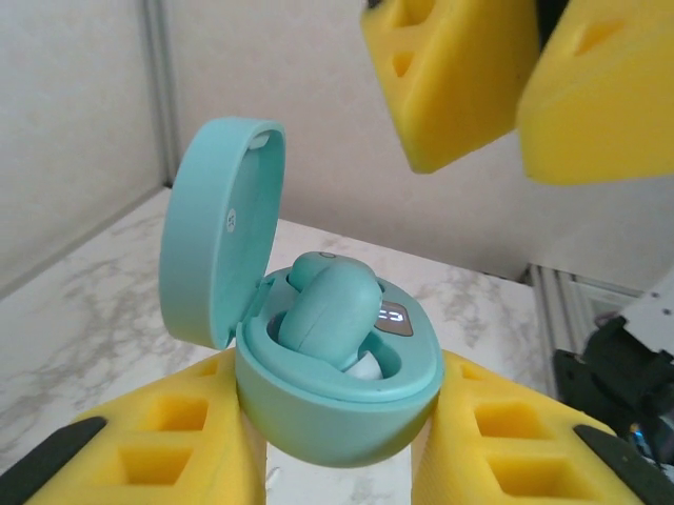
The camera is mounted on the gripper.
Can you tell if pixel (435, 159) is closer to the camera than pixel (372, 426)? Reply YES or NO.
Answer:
NO.
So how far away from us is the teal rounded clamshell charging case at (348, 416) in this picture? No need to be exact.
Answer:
Roughly 6 cm.
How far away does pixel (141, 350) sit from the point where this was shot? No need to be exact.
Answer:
Roughly 49 cm.
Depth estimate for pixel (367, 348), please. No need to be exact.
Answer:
Roughly 8 cm.
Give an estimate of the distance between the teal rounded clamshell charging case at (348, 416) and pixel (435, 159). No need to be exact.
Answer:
Roughly 5 cm.
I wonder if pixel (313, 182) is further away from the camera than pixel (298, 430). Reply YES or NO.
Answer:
YES.
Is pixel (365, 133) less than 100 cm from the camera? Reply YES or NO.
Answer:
YES.
